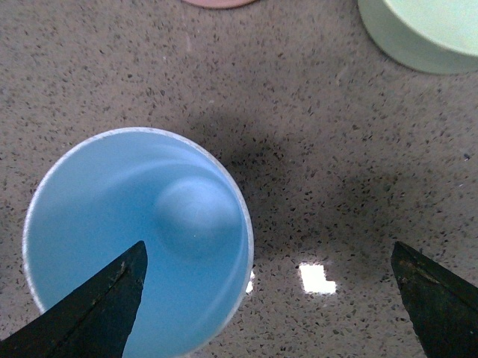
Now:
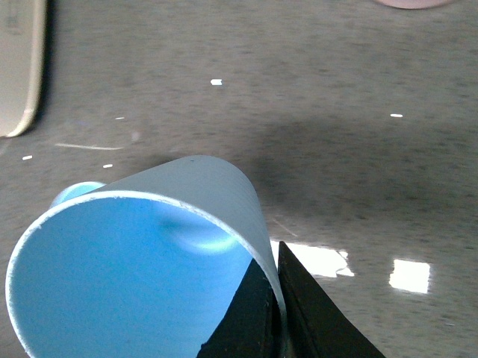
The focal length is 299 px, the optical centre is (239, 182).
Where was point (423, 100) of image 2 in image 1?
[237, 106]
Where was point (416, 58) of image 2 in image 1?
[225, 61]
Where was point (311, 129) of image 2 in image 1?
hidden
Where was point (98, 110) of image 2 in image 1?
out of view
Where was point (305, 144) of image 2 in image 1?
hidden
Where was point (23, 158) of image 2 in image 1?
out of view
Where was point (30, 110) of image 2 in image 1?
out of view
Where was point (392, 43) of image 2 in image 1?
[200, 44]
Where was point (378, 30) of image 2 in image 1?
[184, 30]
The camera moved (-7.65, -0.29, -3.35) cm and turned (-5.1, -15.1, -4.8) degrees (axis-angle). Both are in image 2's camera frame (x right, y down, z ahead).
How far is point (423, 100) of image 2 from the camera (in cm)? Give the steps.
Same point in image 1: (237, 106)
Lens distortion: small
Without the rotation = (237, 106) rotated by (5.1, 15.1, 4.8) degrees = (327, 77)
Shift in x = 327 − 423 = -96 px
Pixels from centre = 327 − 239 = 88 px
Depth = (focal length × move right − pixels from centre × move ahead) ÷ shift = (299 × (-7.65) − 88 × (-3.35)) ÷ (-96) = (-2287.35 − (-294.8)) ÷ (-96) = -1992.55 ÷ (-96) = 20.8 cm
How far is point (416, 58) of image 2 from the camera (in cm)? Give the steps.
Same point in image 1: (225, 61)
Lens distortion: small
Without the rotation = (225, 61) rotated by (5.1, 15.1, 4.8) degrees = (318, 27)
Shift in x = 318 − 416 = -98 px
Pixels from centre = 318 − 239 = 79 px
Depth = (focal length × move right − pixels from centre × move ahead) ÷ shift = (299 × (-7.65) − 79 × (-3.35)) ÷ (-98) = (-2287.35 − (-264.65)) ÷ (-98) = -2022.7 ÷ (-98) = 20.6 cm
